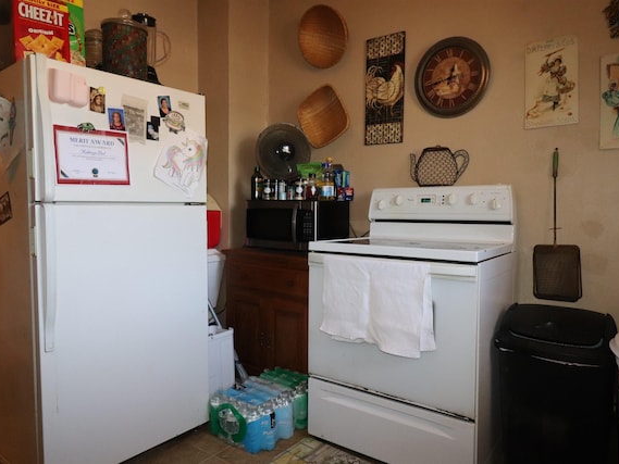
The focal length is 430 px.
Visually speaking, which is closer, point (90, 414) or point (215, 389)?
point (90, 414)

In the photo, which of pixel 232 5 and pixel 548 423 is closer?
pixel 548 423

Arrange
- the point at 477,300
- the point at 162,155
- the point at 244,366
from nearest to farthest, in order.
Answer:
the point at 477,300 → the point at 162,155 → the point at 244,366

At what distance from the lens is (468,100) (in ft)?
7.26

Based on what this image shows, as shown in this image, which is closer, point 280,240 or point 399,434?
point 399,434

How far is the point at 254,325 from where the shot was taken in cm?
262

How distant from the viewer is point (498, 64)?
2.14 meters

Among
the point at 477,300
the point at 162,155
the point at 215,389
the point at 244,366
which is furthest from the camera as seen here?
the point at 244,366

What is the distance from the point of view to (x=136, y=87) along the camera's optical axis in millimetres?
1771

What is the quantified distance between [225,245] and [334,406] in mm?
1396

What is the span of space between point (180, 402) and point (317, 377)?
2.08 feet

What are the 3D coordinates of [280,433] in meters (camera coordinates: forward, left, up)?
(2.05, 0.14, -0.95)

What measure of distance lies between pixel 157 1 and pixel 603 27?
2505 mm

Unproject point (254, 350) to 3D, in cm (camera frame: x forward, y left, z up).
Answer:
(263, 34, -72)

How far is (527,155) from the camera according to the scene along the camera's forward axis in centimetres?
206

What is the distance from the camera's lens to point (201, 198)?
203cm

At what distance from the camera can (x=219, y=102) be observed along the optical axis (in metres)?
2.92

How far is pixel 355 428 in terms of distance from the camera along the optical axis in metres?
1.86

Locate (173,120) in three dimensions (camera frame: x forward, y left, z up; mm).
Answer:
(1901, 593, 489)

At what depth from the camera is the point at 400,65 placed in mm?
2454

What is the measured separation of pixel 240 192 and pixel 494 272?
5.96ft

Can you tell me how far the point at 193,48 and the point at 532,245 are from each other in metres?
2.50

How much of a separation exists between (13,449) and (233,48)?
2462 mm
